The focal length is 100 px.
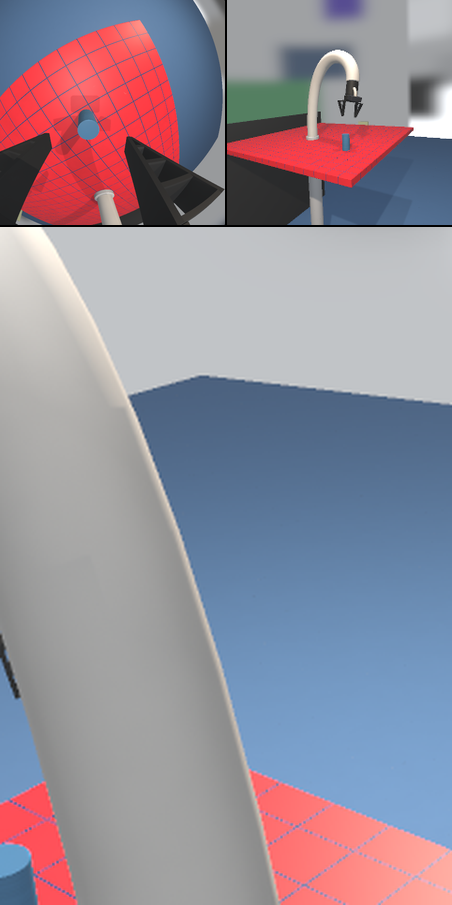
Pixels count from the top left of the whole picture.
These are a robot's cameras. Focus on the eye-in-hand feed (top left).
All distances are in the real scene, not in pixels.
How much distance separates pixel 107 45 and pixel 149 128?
0.279m

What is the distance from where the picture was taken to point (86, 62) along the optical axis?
0.223 metres

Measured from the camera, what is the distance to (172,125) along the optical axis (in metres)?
0.362

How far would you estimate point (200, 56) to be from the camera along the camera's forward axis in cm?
153.8

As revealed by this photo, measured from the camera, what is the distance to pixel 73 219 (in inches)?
15.66

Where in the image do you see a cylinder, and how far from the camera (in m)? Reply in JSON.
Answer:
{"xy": [87, 125], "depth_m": 0.178}

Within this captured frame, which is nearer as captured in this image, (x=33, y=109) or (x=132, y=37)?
(x=33, y=109)

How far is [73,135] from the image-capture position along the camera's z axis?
260mm

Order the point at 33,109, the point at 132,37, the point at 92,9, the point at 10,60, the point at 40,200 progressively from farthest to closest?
the point at 92,9 > the point at 10,60 > the point at 40,200 > the point at 132,37 > the point at 33,109

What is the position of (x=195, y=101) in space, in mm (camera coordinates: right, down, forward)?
(1777, -220, 1724)

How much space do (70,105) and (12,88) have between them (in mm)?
177

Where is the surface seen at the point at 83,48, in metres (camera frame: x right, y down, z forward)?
(-0.068, -0.156, 0.212)

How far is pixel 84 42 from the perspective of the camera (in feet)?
0.684

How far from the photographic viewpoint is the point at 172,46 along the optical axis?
1257 mm

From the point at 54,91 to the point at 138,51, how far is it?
0.249 meters

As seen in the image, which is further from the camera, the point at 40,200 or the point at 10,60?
the point at 10,60

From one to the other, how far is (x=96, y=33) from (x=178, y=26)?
2.191 m

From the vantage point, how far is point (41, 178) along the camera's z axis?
0.262m
